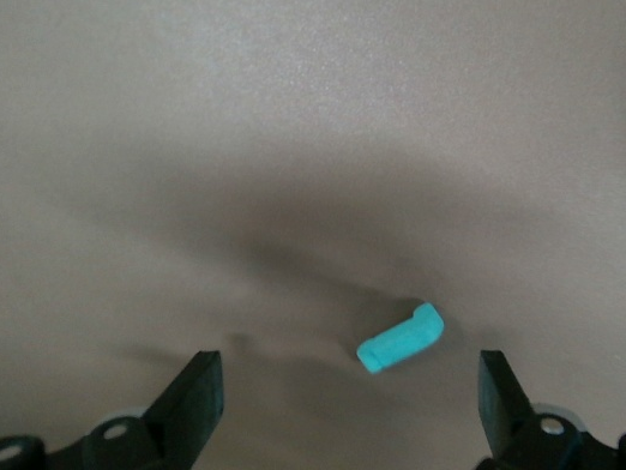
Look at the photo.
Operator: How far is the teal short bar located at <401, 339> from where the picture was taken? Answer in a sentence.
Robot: Looking through the camera, the teal short bar located at <401, 339> is about 16.7 cm away.
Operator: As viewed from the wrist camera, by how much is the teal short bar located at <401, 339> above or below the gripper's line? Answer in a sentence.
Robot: Seen from the wrist camera, the teal short bar located at <401, 339> sits off the gripper axis vertically, at 0.7 cm up.
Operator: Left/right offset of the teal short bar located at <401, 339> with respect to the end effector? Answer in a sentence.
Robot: Laterally, the teal short bar located at <401, 339> lies away from the gripper tips by 1.8 cm right.
